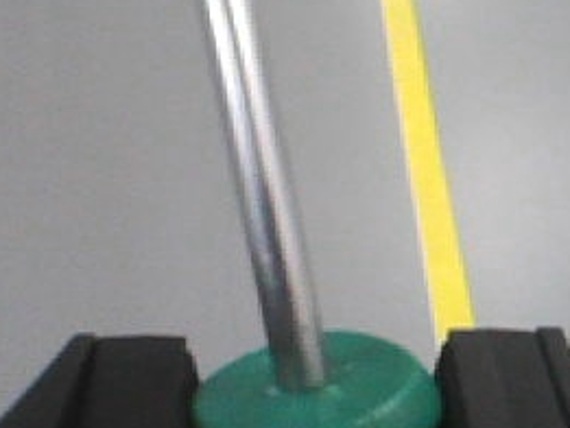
Input: Which one is more in the foreground, the spot at (86, 308) or the spot at (267, 210)? Tell me briefly.
Output: Closer: the spot at (267, 210)
Input: How far is the spot at (234, 313) from where the picture was taken? Tell me briefly.
Output: Roughly 1.40 metres from the viewpoint.
Input: How far into the scene is the spot at (333, 254), counting from the camera? Answer in a sentence.
Output: It's 1.46 metres away.
Input: I want to know how far the spot at (540, 108) is from the camera. Tell me briefly.
Output: Roughly 1.65 metres from the viewpoint.
Input: Determine whether the spot at (551, 119) is positioned at a distance of less than 0.7 metres from the camera. (Y/N)
Output: N
Input: Could you work out the distance between the spot at (551, 119) and the spot at (86, 308)? Tell me briefly.
Output: Roughly 0.76 metres.
Input: So how far away from us is the spot at (197, 186) in this picture? Tell me briefly.
Output: Close to 1.53 metres.
